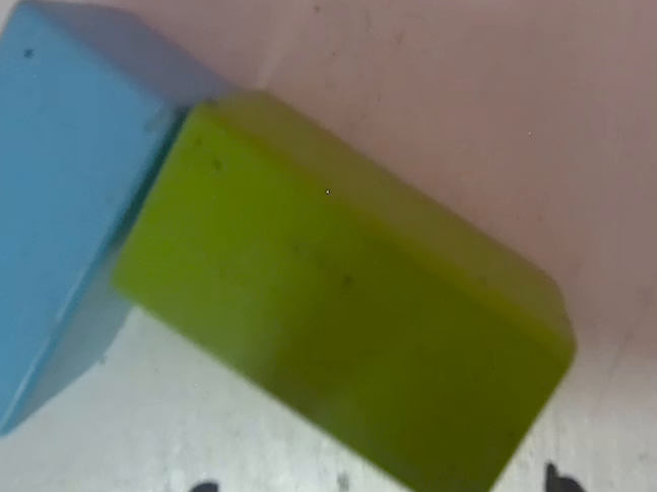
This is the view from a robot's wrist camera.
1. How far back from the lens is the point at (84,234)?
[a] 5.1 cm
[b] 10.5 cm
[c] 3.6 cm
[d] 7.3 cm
[b] 10.5 cm
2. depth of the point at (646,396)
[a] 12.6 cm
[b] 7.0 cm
[a] 12.6 cm
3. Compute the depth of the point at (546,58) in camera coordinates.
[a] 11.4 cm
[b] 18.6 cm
[a] 11.4 cm
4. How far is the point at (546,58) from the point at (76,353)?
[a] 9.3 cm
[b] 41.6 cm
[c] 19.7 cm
[a] 9.3 cm
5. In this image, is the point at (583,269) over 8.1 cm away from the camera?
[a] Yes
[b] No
[a] Yes
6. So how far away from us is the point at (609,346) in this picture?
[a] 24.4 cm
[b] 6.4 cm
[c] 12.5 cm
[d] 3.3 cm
[c] 12.5 cm
